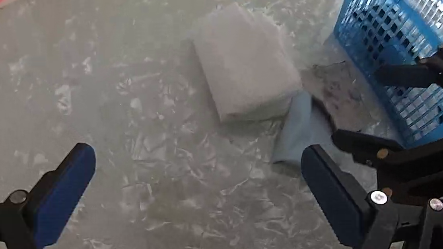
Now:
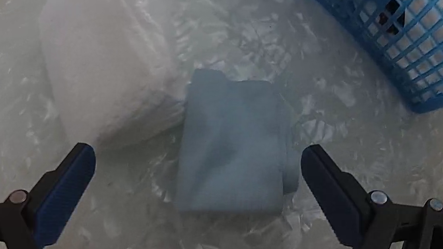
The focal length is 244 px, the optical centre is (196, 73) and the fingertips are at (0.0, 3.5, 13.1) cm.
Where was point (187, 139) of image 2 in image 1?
[288, 123]
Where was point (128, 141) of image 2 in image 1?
[254, 116]
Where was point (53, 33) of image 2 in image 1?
[215, 38]
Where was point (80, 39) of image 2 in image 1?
[239, 49]
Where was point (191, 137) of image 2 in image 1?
[291, 122]
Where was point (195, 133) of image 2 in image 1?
[293, 121]
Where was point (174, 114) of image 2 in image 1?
[283, 108]
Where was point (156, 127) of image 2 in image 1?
[271, 114]
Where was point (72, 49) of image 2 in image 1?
[231, 53]
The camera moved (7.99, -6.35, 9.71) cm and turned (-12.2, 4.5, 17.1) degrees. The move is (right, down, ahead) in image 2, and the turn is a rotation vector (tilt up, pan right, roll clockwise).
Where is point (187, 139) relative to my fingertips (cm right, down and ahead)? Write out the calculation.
Same point in image 1: (288, 123)
Lens distortion: small
Corrected for the turn = (288, 123) rotated by (12.2, -4.5, -17.1) degrees = (269, 45)
Disparity in y = 45 - 139 = -94 px
Pixels from centre = 45 - 73 = -28 px
Depth = (focal length × move down - pixels from centre × move ahead) / disparity = (244 × (-6.35) - (-28) × 9.71) / (-94) = (-1549.4 - (-271.88)) / (-94) = -1277.52 / (-94) = 13.6 cm
Right of the camera = (x - centre x) × depth / focal length = (187 - 196) × 13.6 / 244 = -0.5 cm
Down from the camera = (y - centre y) × depth / focal length = (139 - 73) × 13.6 / 244 = 3.7 cm
Offset = (right, down, depth) - fingertips = (-0.5, 3.7, 13.6) - (0.0, 3.5, 13.1) = (-0.5, 0.2, 0.5) cm
Is that point where the fingertips would close? yes
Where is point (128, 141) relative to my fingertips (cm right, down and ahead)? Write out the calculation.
Same point in image 1: (254, 116)
Lens distortion: small
Corrected for the turn = (254, 116) rotated by (12.2, -4.5, -17.1) degrees = (236, 48)
Disparity in x = 236 - 128 = 108 px
Pixels from centre = 236 - 196 = 40 px
Depth = (focal length × move right - pixels from centre × move ahead) / disparity = (244 × 7.99 - 40 × 9.71) / 108 = (1949.56 - 388.4) / 108 = 1561.16 / 108 = 14.5 cm
Right of the camera ≈ -4.2 cm
Down from the camera ≈ 4.2 cm
Offset = (right, down, depth) - fingertips = (-4.2, 4.2, 14.5) - (0.0, 3.5, 13.1) = (-4.2, 0.7, 1.4) cm
Is that point where the fingertips would close? maybe
